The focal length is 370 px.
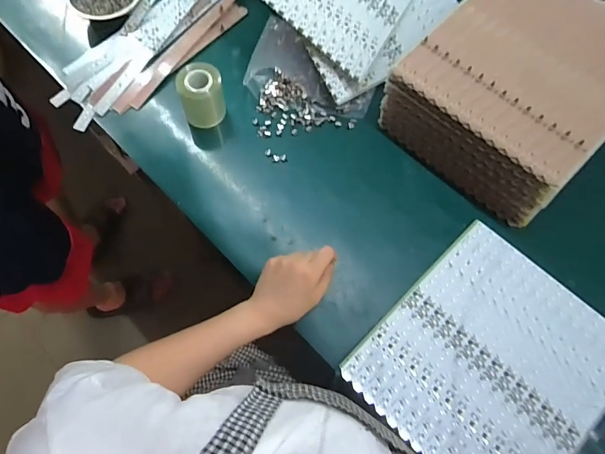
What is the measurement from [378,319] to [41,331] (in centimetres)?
106.4

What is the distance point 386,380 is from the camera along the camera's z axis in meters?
0.434

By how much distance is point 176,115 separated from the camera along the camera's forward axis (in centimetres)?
56.8

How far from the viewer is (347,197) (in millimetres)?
523

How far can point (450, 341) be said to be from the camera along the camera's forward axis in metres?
0.468

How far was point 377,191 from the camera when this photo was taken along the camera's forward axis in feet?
1.721

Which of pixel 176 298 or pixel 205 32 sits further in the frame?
pixel 176 298

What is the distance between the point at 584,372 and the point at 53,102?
813 mm

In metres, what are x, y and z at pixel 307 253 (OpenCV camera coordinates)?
(0.004, 0.034, 0.450)

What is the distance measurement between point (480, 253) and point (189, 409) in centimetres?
43.0

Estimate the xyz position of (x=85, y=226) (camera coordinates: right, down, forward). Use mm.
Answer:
(-670, -3, 1055)

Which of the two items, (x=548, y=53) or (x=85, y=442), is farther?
(x=548, y=53)

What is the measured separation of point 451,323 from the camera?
47.7 centimetres

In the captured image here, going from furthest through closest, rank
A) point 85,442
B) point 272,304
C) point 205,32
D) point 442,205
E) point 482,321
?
point 205,32 → point 442,205 → point 482,321 → point 272,304 → point 85,442

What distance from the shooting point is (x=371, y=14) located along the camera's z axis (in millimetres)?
599

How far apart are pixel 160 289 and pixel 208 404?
951 millimetres

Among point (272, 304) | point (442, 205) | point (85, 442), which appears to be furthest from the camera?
point (442, 205)

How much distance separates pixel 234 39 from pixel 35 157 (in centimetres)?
43.8

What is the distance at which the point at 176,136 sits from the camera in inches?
21.73

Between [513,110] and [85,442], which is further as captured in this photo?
[513,110]

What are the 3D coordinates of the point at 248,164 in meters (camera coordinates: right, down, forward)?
(-0.082, -0.091, 0.545)

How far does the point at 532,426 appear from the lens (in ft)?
1.436

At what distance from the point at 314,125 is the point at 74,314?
36.80 inches
